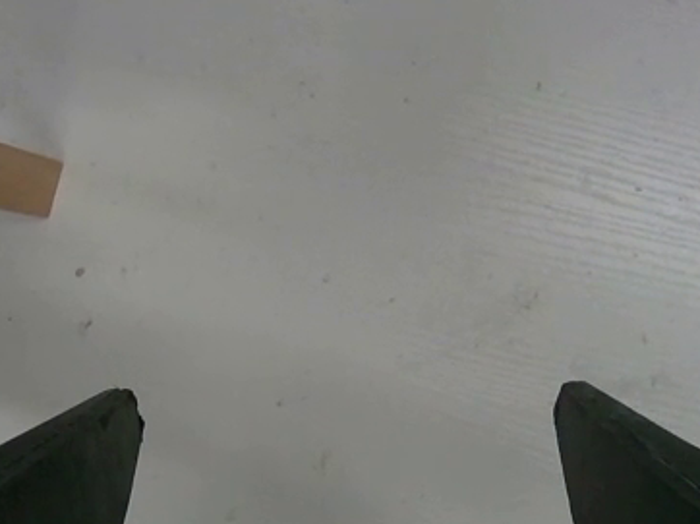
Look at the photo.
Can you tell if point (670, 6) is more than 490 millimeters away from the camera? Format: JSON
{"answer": false}
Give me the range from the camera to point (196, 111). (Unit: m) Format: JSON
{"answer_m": 0.380}
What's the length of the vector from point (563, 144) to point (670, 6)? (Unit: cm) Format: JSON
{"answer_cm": 7.4}
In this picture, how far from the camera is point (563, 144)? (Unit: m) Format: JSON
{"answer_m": 0.339}
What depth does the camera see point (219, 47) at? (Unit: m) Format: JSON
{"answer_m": 0.379}
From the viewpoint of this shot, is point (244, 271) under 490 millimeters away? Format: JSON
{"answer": true}
